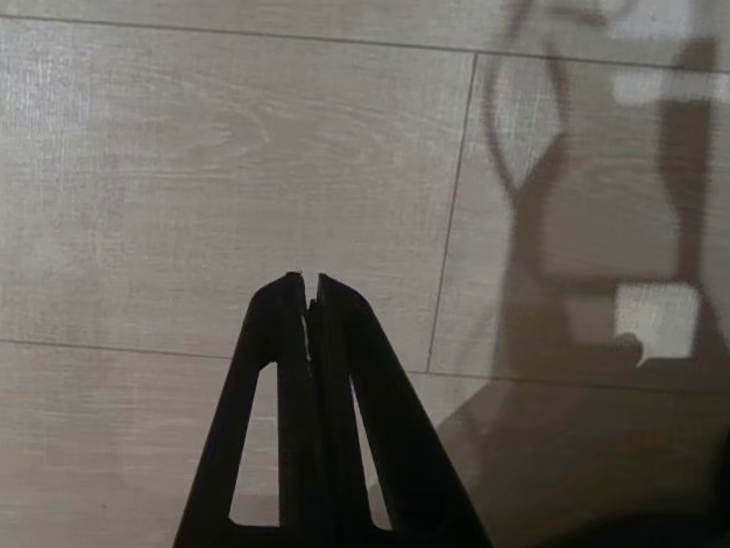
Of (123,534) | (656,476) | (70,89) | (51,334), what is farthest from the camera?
(656,476)

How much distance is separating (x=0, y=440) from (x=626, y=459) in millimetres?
424

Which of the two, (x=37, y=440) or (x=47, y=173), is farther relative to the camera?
(x=37, y=440)

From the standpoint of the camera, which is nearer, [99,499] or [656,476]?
[99,499]

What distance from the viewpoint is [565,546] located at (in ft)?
1.779

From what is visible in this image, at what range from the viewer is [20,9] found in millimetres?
419

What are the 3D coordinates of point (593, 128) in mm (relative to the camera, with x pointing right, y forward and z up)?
(131, 479, 84)

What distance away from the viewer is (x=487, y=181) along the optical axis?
18.83 inches

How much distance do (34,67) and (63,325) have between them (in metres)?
0.158

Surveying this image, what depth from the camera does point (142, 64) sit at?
43.5 centimetres

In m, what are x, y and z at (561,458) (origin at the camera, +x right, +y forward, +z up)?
(0.130, 0.529, -0.125)

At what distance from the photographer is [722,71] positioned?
1.578 ft

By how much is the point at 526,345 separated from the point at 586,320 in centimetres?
4.0

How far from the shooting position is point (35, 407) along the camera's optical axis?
0.473 meters

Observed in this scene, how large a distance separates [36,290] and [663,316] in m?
0.397

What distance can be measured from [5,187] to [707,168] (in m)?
0.422

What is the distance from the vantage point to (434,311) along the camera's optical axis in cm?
49.4

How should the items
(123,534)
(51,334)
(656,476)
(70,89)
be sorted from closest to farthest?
1. (70,89)
2. (51,334)
3. (123,534)
4. (656,476)

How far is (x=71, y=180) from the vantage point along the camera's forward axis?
0.444m

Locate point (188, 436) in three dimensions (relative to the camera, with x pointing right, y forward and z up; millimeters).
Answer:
(-119, 493, -109)

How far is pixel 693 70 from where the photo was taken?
1.571 feet

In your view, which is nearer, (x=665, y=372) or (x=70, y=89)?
(x=70, y=89)

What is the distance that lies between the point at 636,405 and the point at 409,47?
0.898ft
